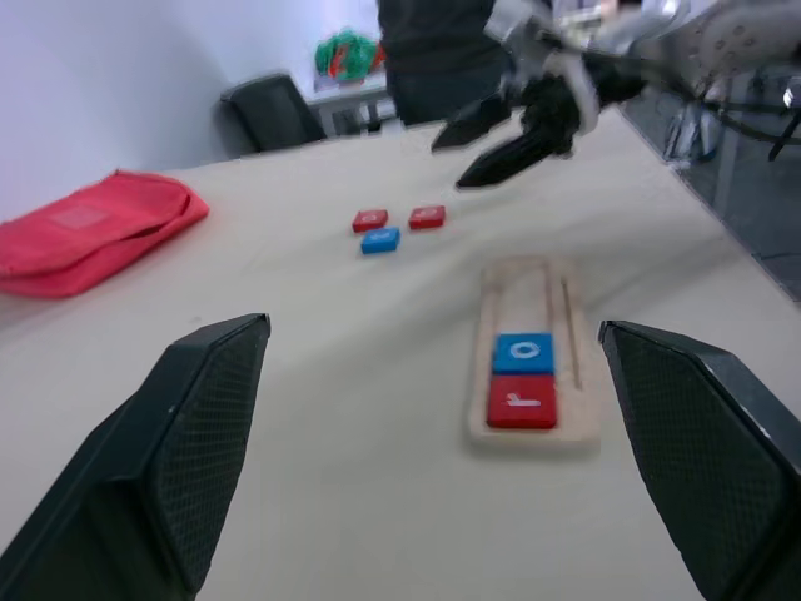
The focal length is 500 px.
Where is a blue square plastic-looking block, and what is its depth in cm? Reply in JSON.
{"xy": [521, 353], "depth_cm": 24.0}
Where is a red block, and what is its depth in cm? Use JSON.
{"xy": [521, 400], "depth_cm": 21.5}
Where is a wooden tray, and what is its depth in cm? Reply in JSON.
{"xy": [530, 293], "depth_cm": 29.1}
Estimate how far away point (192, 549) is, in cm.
6.5
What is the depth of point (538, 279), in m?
0.30
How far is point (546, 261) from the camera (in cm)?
31.6
